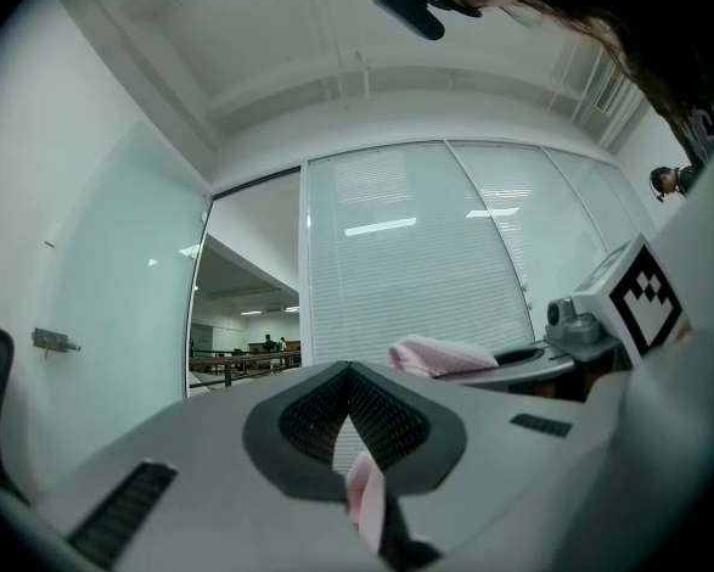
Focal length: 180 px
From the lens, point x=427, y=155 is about 4 feet away.
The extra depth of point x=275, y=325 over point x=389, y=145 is 7 feet.
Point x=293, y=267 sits 12 feet from the camera.
